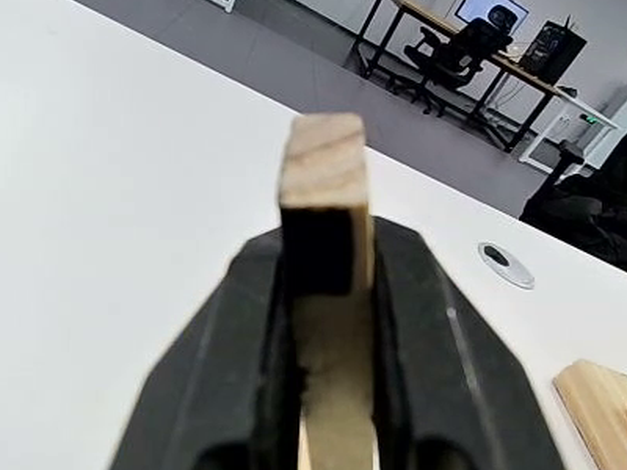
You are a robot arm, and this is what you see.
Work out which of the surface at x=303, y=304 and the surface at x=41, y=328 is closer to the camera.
surface at x=303, y=304
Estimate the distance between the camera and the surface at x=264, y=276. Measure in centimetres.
7.3
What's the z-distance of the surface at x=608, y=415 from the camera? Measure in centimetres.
33.8
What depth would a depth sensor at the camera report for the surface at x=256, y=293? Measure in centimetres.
7.0
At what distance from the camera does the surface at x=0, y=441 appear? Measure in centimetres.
16.8
